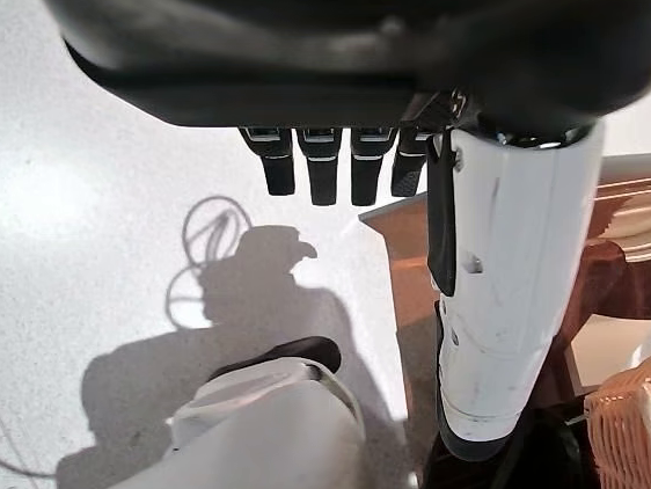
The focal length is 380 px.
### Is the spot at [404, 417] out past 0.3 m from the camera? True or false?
True

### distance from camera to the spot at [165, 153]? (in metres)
0.549

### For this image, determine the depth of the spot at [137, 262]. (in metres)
0.515

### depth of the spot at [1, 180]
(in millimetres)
508

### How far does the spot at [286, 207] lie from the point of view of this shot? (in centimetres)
57.0

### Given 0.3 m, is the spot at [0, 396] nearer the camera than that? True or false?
False

